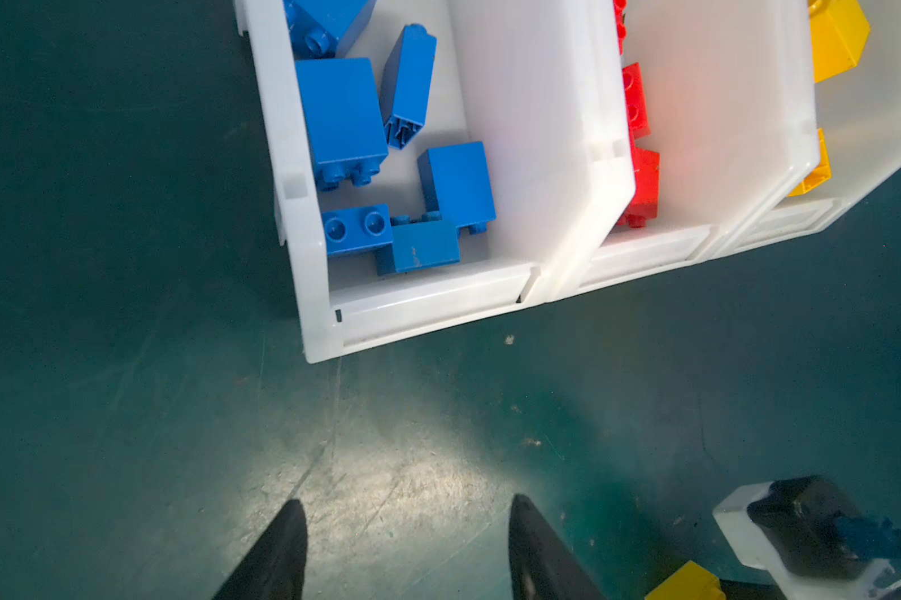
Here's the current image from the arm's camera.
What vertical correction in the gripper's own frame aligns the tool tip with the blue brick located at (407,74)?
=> 9.1 cm up
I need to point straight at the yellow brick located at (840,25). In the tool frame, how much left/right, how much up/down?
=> 24.7 cm right; 11.5 cm up
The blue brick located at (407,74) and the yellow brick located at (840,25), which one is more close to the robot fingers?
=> the blue brick
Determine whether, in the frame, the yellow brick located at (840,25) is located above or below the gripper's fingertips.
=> above
